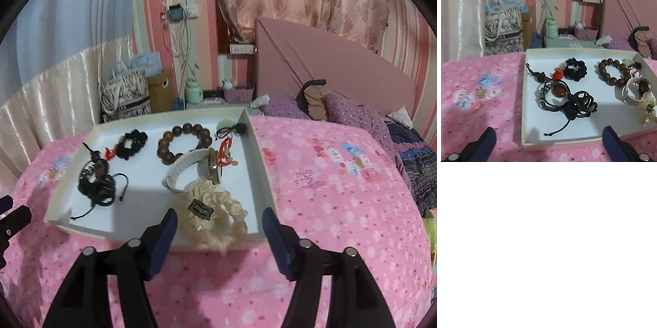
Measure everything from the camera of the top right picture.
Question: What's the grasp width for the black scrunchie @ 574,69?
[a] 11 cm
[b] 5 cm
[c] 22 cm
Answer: b

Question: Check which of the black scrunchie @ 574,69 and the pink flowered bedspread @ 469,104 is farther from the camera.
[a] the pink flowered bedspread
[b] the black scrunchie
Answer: b

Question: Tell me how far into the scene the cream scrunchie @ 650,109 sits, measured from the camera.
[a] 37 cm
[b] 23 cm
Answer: b

